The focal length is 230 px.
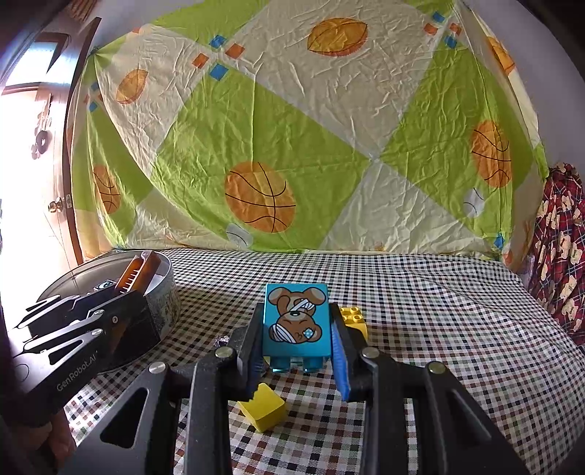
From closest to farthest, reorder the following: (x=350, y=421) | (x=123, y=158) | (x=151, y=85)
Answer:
(x=350, y=421)
(x=151, y=85)
(x=123, y=158)

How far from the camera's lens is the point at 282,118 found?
0.393 metres

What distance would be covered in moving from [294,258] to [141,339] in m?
0.347

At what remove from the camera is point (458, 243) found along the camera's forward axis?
413mm

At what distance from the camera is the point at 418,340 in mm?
226

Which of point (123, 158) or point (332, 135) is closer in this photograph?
point (332, 135)

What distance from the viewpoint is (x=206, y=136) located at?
0.419m

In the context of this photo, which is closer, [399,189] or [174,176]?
[399,189]

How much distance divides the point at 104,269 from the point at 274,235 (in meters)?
0.389

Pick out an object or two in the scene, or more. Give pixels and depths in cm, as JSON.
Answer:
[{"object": "small yellow block", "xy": [263, 407], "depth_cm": 13.8}, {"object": "tin", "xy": [168, 303], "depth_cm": 25.5}, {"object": "yellow studded brick", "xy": [353, 318], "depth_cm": 22.4}, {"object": "comb", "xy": [136, 272], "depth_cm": 16.0}]

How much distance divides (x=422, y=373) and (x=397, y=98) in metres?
0.480

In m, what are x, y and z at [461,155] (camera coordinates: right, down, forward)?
(0.362, -0.210, 0.354)

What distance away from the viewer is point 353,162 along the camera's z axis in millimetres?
411

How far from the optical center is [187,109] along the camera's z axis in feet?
1.309

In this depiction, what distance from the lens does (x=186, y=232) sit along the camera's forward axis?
0.543m

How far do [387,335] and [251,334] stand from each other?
212 mm

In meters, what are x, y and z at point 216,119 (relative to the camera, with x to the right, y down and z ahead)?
(-0.170, -0.286, 0.404)

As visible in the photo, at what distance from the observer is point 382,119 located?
1.205ft
